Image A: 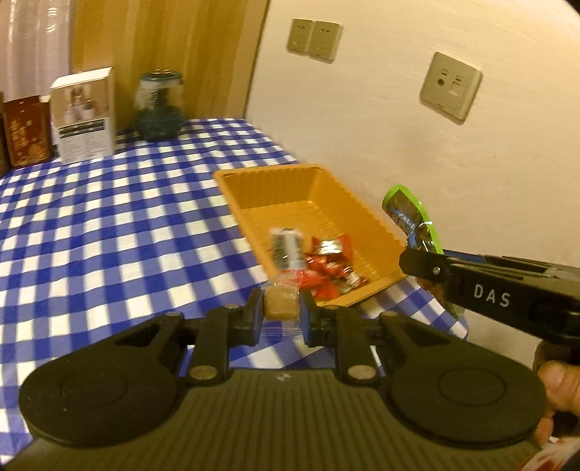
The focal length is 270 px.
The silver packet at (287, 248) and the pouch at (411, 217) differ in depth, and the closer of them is the pouch.
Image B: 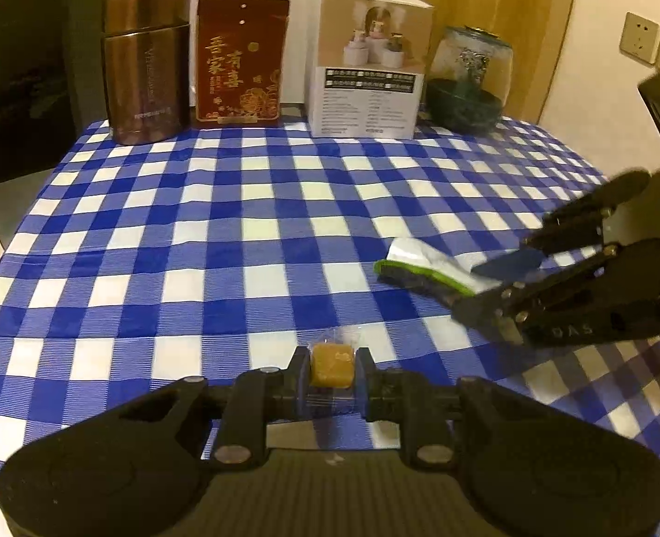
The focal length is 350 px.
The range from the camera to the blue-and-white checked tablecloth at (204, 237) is 10 in.
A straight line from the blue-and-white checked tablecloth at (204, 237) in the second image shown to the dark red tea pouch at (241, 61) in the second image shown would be 9 in long.
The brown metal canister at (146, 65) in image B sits 12 in from the camera.
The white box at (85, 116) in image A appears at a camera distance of 16 in.
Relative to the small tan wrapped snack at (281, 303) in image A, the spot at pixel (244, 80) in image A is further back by 22 in.
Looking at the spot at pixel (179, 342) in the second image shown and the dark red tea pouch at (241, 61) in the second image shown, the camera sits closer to the spot at pixel (179, 342) in the second image shown.
